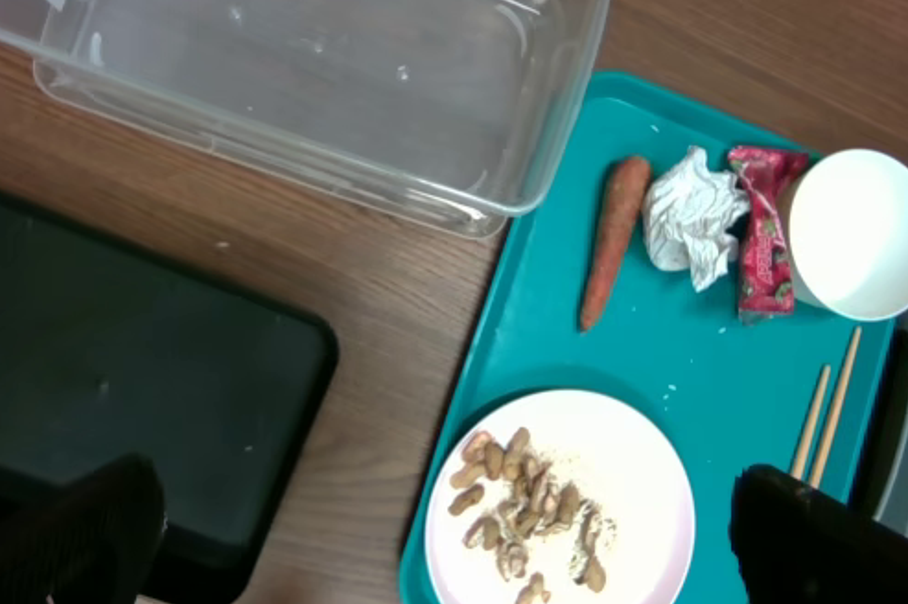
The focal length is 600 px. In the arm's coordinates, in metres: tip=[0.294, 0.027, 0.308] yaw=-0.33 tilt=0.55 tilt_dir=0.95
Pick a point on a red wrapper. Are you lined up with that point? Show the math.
Red wrapper: at (768, 166)
Going straight down, the gripper lands at: (367, 356)
Gap right in the image ~ 0.281 m
Gap up in the image ~ 0.135 m
Image right, in the arm's axes = (cos(yaw), sin(yaw)) = (cos(-0.33), sin(-0.33)) = (0.946, -0.324)
Image up, in the arm's axes = (-sin(yaw), cos(yaw)) = (0.324, 0.946)
Move = gap right * image right + gap up * image up = 0.281 * (0.946, -0.324) + 0.135 * (0.324, 0.946) = (0.310, 0.037) m
Target = tip + move = (0.294, 0.027) + (0.310, 0.037) = (0.604, 0.064) m
Length of the move = sqrt(0.310**2 + 0.037**2) = 0.312 m
Lined up (within 0.02 m)? 0.312 >= 0.02, so no
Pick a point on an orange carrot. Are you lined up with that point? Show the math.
Orange carrot: at (628, 179)
Going straight down, the gripper lands at: (367, 356)
Gap right in the image ~ 0.174 m
Gap up in the image ~ 0.122 m
Image right, in the arm's axes = (cos(yaw), sin(yaw)) = (cos(-0.33), sin(-0.33)) = (0.946, -0.324)
Image up, in the arm's axes = (-sin(yaw), cos(yaw)) = (0.324, 0.946)
Move = gap right * image right + gap up * image up = 0.174 * (0.946, -0.324) + 0.122 * (0.324, 0.946) = (0.204, 0.059) m
Target = tip + move = (0.294, 0.027) + (0.204, 0.059) = (0.498, 0.086) m
Length of the move = sqrt(0.204**2 + 0.059**2) = 0.212 m
Lined up (within 0.02 m)? 0.212 >= 0.02, so no
